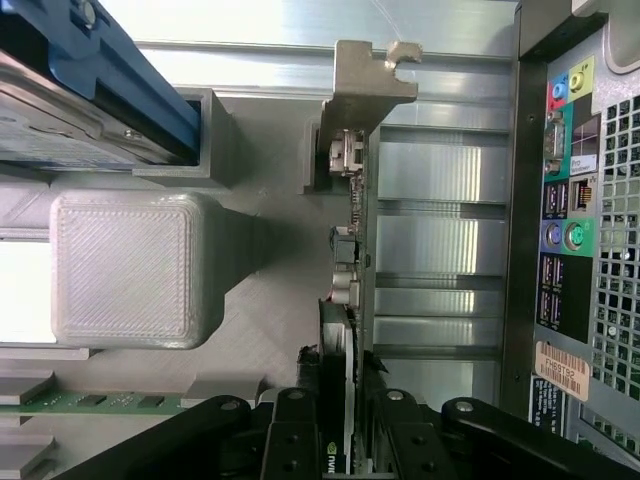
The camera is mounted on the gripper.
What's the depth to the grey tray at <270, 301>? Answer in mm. about 210 millimeters
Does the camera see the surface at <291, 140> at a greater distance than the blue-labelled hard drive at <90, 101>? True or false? true
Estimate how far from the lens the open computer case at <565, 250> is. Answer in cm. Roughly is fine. about 18 centimeters
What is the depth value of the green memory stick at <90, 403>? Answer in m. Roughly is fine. about 0.19 meters
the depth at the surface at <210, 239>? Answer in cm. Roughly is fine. about 7 centimeters
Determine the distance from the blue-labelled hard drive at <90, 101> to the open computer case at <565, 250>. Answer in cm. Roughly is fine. about 19 centimeters
